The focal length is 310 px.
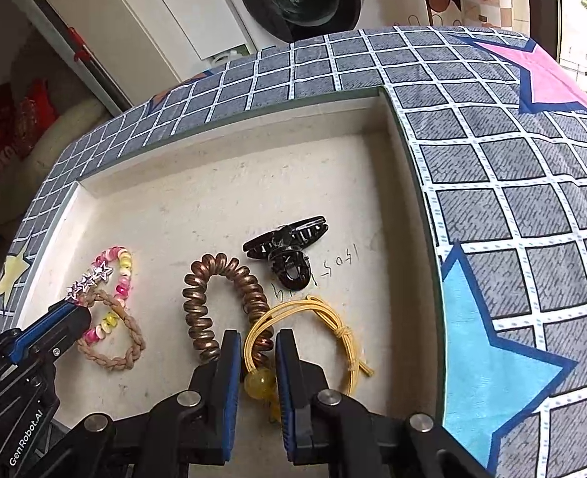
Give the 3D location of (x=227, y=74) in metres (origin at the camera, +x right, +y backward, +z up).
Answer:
(-0.073, -0.322, 0.200)

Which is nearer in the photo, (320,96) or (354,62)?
(320,96)

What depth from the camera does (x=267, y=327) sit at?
0.126 meters

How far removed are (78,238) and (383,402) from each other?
287 mm

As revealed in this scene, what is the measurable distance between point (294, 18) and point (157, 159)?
1.111 metres

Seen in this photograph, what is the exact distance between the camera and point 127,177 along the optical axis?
241 millimetres

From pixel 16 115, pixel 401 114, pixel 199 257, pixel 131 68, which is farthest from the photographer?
pixel 16 115

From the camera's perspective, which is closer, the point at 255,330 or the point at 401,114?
the point at 255,330

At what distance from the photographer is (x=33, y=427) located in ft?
0.248

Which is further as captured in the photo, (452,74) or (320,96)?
(452,74)

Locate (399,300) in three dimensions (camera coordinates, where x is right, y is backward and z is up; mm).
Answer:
(48, -127, -26)

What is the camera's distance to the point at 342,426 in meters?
0.061

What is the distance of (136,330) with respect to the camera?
15.0 centimetres

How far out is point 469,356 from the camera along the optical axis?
0.107m

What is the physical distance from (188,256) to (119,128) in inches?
12.25

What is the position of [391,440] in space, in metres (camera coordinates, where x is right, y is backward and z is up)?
(0.026, -0.061, -0.049)

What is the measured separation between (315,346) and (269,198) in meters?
0.095

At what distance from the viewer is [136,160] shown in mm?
226

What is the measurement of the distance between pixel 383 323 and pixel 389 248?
3.7 centimetres

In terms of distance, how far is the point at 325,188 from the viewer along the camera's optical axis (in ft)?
0.577

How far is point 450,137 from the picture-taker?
0.572 feet

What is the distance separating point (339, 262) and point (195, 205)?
112 millimetres

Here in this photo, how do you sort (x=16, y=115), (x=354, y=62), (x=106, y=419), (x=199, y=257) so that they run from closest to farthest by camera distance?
(x=106, y=419)
(x=199, y=257)
(x=354, y=62)
(x=16, y=115)
